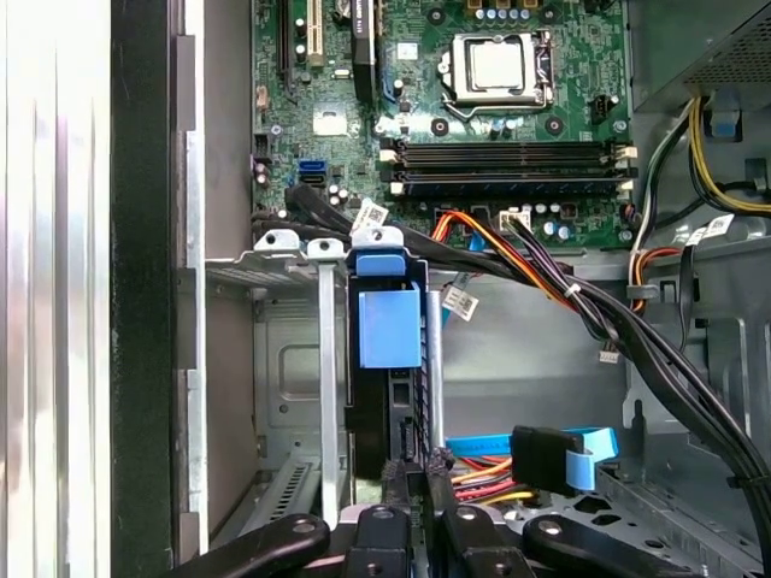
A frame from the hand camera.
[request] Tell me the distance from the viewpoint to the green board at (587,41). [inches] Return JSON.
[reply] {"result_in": 12.3}
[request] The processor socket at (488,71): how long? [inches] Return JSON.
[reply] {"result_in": 2.9}
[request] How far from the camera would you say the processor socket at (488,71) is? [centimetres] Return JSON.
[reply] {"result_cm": 30.5}
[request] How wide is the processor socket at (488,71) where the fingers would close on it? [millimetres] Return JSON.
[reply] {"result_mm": 49}
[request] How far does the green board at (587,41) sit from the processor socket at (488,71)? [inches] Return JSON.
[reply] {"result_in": 2.8}
